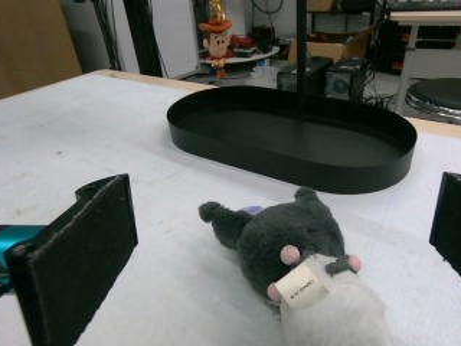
(1) In the real world, how wide is the small paper tag, in cm?
Solution: 1.7
(2) the depth at the small paper tag, in cm?
Solution: 13.6
(3) Quick check: how far is the black tray near [339, 152] from the small paper tag near [301, 287], in cm?
Solution: 23.6
